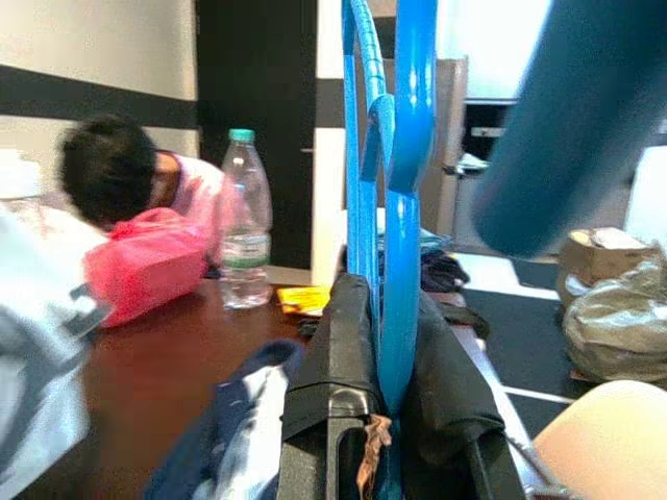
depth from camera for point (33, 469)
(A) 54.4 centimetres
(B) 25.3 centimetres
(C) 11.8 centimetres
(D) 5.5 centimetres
(B) 25.3 centimetres
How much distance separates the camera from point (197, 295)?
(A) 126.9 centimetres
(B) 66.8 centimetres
(B) 66.8 centimetres
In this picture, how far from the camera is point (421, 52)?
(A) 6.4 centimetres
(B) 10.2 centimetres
(A) 6.4 centimetres
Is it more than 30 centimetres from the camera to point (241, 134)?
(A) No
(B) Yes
(B) Yes
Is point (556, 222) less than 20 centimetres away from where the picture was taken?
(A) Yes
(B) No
(A) Yes
